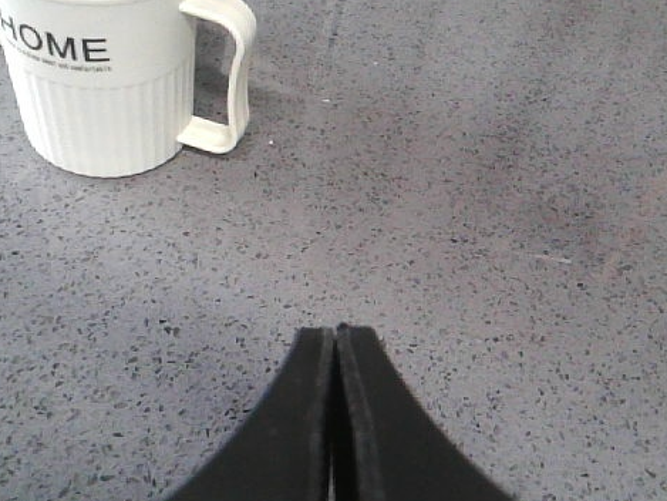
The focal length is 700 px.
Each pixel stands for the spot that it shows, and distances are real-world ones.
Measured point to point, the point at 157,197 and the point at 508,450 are 18 centimetres apart.
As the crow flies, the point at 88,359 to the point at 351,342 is 18 centimetres.
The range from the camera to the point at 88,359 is 26 centimetres.
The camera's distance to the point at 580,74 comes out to 42 centimetres.
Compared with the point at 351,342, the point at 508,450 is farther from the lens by 16 centimetres.
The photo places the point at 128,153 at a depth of 31 centimetres.
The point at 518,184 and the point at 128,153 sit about 19 centimetres from each other.
